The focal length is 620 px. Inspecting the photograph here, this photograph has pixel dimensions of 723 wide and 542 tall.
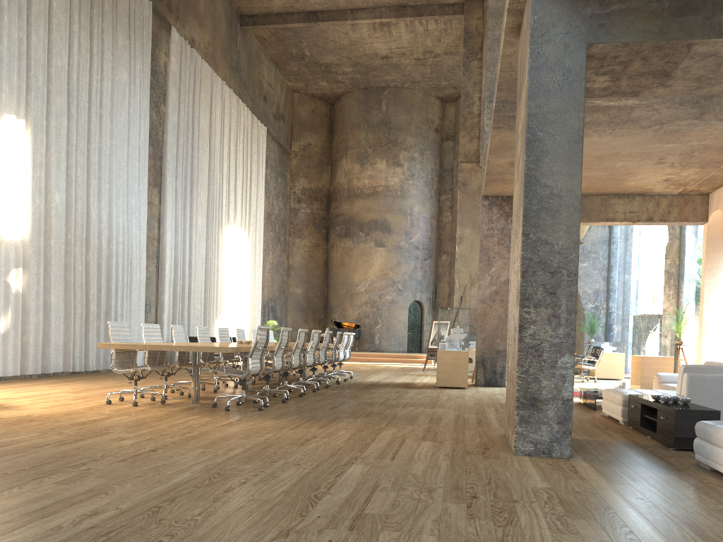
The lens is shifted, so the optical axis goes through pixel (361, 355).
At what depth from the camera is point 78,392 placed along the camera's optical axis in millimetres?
8933

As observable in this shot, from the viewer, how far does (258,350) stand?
24.9ft

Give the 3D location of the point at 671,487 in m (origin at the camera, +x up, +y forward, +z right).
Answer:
(-0.86, 4.02, 2.01)

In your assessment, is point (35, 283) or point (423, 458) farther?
point (35, 283)

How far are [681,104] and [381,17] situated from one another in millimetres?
15041

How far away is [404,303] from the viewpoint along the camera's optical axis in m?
26.6

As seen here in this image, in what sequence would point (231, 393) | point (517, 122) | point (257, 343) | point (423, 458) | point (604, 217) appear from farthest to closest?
point (604, 217) > point (231, 393) > point (257, 343) > point (517, 122) > point (423, 458)

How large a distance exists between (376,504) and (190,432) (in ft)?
9.10

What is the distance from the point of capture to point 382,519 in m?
3.11

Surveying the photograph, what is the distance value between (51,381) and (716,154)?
11.4 m

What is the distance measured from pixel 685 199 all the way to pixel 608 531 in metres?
10.9

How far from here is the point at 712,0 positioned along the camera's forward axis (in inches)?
185

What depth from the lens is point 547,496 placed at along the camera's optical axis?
3.68 meters

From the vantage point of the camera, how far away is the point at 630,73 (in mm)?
5358

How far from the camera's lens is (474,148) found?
764 inches

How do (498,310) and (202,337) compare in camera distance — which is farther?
(498,310)

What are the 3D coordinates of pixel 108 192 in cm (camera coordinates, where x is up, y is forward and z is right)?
(346, 1321, -539)

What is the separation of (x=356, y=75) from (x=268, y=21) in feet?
17.8

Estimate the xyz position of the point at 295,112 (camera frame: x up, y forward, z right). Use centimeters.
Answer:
(1060, 2714, -289)

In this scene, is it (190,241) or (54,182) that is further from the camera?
(190,241)

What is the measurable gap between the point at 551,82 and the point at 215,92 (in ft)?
51.8

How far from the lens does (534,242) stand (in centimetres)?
495

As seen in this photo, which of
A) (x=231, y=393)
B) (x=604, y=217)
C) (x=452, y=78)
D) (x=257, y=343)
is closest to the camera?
(x=257, y=343)
